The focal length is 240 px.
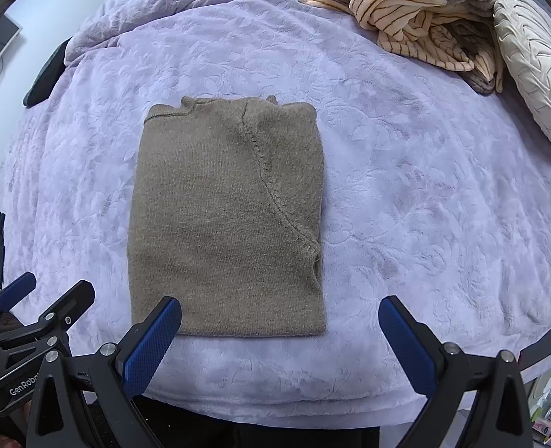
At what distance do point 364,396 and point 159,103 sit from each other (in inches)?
19.95

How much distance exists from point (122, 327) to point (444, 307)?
15.74 inches

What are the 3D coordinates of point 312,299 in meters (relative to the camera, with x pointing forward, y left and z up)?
(0.216, -0.035, -0.073)

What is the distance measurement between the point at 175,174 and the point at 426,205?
0.29 metres

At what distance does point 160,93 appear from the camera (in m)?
0.31

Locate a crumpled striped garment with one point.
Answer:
(399, 16)

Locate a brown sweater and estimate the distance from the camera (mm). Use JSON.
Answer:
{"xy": [227, 218], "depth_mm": 222}

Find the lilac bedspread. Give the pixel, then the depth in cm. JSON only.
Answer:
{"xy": [418, 200], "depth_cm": 24.1}

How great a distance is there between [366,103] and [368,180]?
4.67 inches

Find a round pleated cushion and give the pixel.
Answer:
(545, 74)

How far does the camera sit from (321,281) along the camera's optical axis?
0.772ft

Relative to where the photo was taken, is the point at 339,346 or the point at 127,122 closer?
the point at 339,346

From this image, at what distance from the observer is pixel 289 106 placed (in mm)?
228

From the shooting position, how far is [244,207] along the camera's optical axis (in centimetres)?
22.1

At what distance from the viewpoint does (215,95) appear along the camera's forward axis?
0.30m

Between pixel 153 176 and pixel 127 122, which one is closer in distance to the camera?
pixel 153 176

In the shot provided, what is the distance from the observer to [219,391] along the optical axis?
21.2cm

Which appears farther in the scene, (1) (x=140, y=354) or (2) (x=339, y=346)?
(2) (x=339, y=346)

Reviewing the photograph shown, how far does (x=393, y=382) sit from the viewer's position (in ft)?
0.67

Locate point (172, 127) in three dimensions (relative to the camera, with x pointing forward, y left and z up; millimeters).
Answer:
(259, 130, 123)

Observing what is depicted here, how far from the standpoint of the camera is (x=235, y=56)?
0.31m
